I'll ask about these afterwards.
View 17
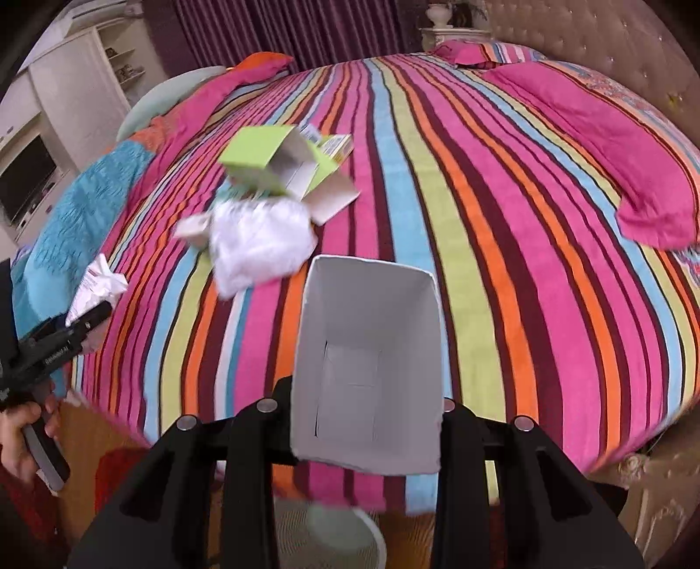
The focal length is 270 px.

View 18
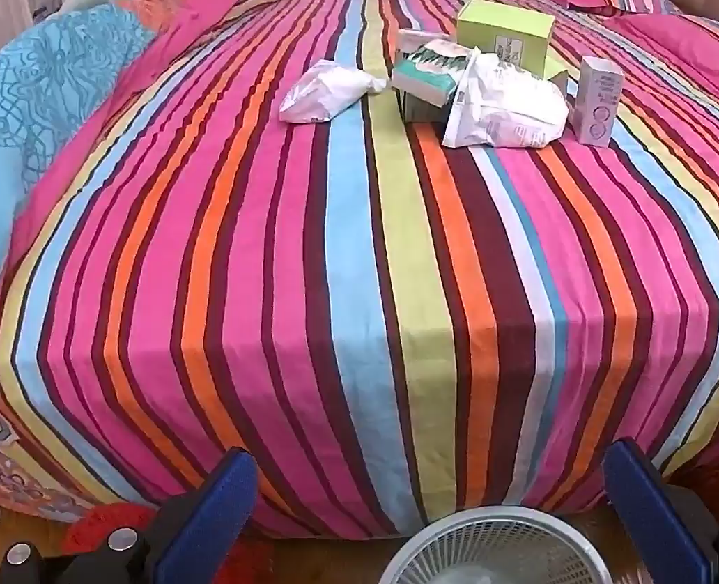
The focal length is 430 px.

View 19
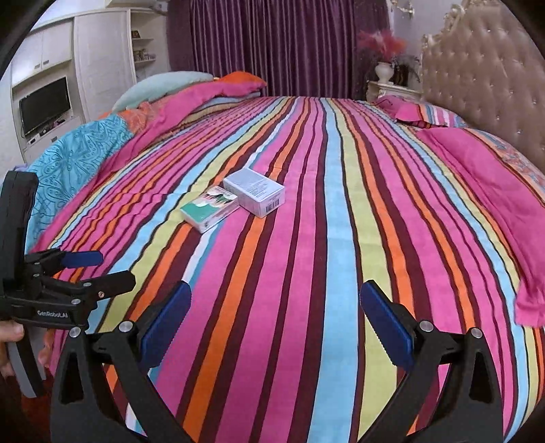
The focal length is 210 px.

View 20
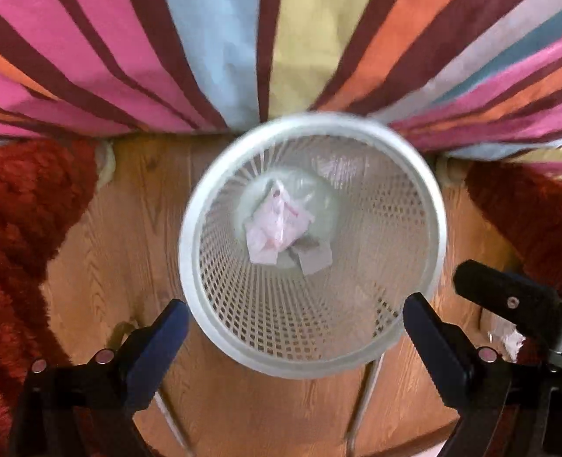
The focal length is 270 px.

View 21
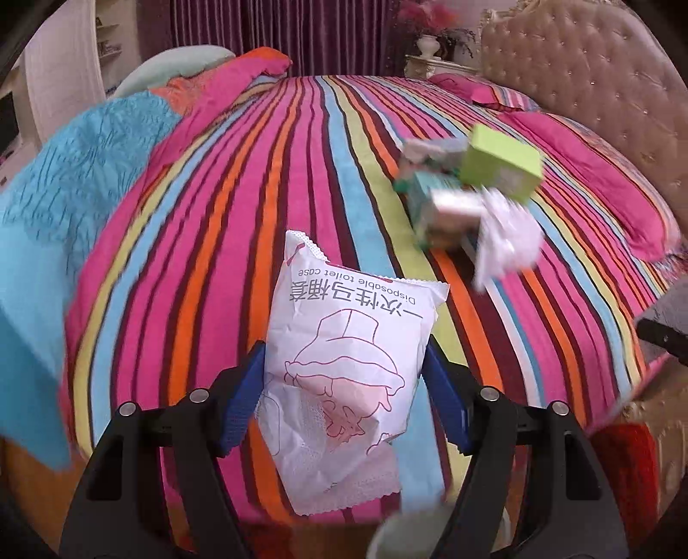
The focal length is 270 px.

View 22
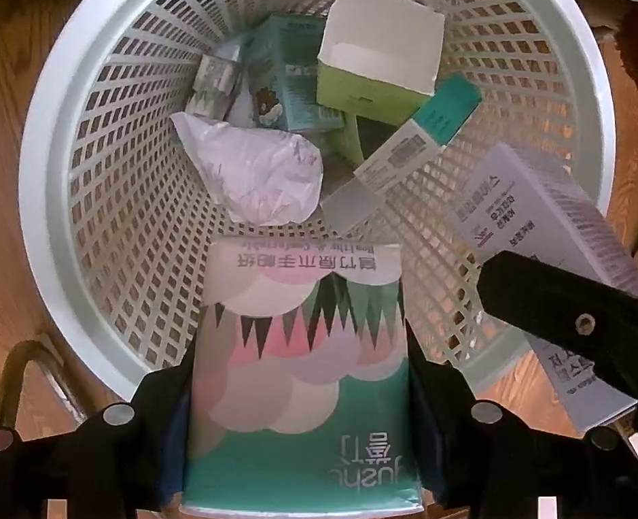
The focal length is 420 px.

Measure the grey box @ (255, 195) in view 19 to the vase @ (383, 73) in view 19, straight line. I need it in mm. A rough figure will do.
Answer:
About 1834 millimeters, straight-line.
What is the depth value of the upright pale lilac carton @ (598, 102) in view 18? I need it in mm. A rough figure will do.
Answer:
That's 299 millimeters.
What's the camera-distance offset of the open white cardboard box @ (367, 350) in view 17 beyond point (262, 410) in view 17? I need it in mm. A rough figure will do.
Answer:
Depth difference is 51 millimeters.
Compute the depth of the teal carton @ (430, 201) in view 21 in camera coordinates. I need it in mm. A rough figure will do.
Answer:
About 210 millimeters from the camera.
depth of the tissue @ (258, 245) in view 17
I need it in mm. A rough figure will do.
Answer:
Somewhere near 217 millimeters.
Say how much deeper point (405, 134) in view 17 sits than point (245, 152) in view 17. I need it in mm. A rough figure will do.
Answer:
151 millimeters.
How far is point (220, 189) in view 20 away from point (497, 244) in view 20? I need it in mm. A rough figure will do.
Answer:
676 millimeters or so.
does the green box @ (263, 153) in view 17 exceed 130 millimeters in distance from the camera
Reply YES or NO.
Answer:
YES.
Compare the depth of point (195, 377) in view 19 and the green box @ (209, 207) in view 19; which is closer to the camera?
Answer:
Should be point (195, 377) in view 19.
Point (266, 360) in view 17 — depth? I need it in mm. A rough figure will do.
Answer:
It's about 194 millimeters away.
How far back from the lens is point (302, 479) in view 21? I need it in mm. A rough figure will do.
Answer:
I'd estimate 82 millimeters.
